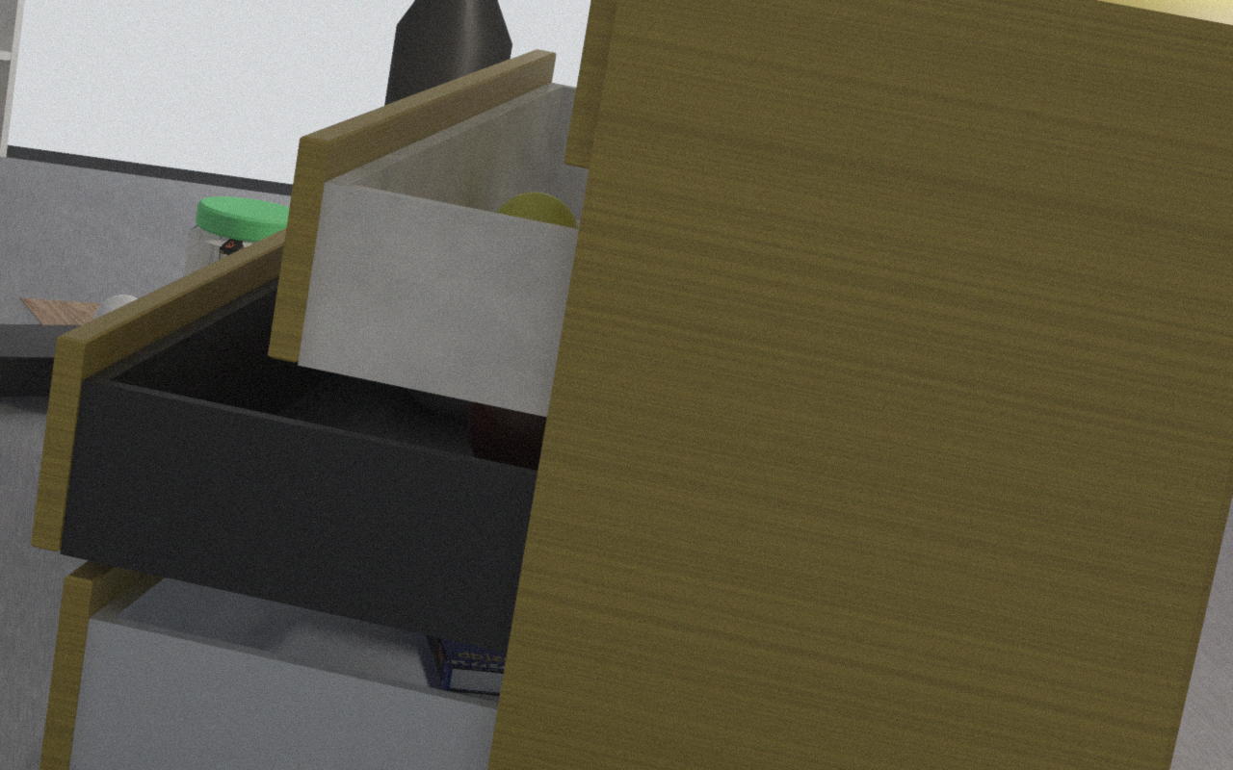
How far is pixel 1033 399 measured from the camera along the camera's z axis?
101.7cm

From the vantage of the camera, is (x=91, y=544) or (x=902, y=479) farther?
(x=91, y=544)

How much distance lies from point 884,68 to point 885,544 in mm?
180

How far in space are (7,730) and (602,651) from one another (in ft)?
0.960

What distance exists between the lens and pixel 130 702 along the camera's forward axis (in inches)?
43.93

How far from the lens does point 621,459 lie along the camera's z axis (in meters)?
1.049

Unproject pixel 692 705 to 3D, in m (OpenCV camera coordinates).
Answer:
(0.029, 0.125, 1.064)

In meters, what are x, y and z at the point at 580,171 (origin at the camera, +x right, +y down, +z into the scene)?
(-0.020, -0.117, 1.495)

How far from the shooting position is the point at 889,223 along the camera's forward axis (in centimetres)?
101.4

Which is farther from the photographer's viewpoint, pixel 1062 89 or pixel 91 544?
pixel 91 544

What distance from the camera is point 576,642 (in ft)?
3.500

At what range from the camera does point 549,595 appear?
1.065m

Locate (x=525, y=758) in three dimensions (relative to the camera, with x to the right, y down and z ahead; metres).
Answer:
(-0.036, 0.148, 1.080)

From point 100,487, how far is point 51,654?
8.53 inches

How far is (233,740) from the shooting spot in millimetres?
1111

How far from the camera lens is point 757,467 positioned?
1.041 metres

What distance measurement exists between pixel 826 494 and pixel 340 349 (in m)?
0.199

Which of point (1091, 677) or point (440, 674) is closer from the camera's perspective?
point (1091, 677)

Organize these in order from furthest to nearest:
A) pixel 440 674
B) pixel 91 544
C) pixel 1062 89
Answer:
pixel 440 674, pixel 91 544, pixel 1062 89

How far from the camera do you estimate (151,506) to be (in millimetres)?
1098

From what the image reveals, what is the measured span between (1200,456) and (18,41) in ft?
6.486

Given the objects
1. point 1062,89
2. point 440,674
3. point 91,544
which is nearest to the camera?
point 1062,89

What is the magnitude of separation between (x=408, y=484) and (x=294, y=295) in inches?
3.43
